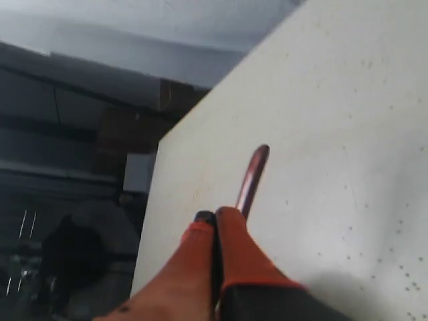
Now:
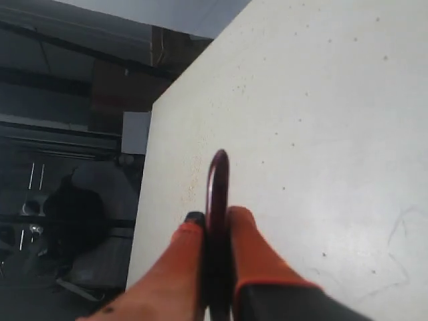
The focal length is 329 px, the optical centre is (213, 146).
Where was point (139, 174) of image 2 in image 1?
[137, 216]
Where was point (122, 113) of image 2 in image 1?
[126, 155]
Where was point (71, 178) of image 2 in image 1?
[71, 219]
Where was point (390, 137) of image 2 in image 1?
[322, 126]
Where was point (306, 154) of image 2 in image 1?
[279, 148]
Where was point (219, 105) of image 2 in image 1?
[219, 129]
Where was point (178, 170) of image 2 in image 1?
[184, 189]
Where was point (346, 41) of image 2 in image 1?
[300, 76]
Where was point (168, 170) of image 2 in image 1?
[174, 192]
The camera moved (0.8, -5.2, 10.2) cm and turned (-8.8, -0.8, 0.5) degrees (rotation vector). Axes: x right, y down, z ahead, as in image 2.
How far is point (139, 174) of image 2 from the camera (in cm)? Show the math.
Same point in image 1: (137, 216)
Lens distortion: small
Corrected for the turn = (137, 216) rotated by (8.8, 0.8, -0.5) degrees = (144, 165)
Disparity in y = 165 − 174 = -9 px, too small to triangulate
Depth ≈ 190.0 cm
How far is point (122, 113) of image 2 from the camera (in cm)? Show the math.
Same point in image 1: (126, 155)
Lens distortion: small
Corrected for the turn = (126, 155) rotated by (8.8, 0.8, -0.5) degrees = (130, 105)
Disparity in x = 130 − 122 = 8 px, too small to triangulate
Depth ≈ 164.2 cm
